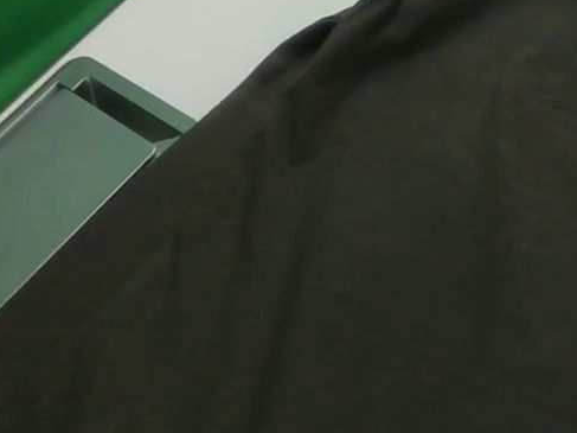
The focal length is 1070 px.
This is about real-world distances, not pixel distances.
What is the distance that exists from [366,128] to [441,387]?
0.134 metres

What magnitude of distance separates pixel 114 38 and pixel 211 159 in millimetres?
126

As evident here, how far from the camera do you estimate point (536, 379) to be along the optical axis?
1.304ft

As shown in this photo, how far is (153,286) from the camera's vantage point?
479 mm

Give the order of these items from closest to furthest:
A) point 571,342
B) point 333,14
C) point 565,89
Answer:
point 571,342
point 565,89
point 333,14

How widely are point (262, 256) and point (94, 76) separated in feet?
0.564

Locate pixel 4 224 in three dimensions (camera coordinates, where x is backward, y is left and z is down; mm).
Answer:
(-539, 135, 3)

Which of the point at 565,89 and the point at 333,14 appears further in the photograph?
the point at 333,14

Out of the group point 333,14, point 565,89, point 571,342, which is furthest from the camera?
point 333,14

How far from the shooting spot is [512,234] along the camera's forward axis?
0.435m

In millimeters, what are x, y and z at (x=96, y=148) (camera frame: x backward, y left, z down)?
(-547, 94, -34)

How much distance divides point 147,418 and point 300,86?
167 mm

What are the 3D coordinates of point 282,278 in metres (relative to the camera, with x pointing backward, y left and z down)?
(-0.459, 0.002, 0.026)

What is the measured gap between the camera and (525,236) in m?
0.432

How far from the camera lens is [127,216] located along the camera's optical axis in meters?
0.508

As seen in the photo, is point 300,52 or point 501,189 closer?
point 501,189

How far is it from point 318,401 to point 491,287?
8.1cm

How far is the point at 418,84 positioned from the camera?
494mm

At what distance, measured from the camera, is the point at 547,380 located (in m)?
0.396

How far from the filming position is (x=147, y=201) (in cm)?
50.9

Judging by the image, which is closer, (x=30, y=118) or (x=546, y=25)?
(x=546, y=25)

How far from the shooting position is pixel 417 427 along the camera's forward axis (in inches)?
15.91

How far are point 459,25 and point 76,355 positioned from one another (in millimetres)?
229
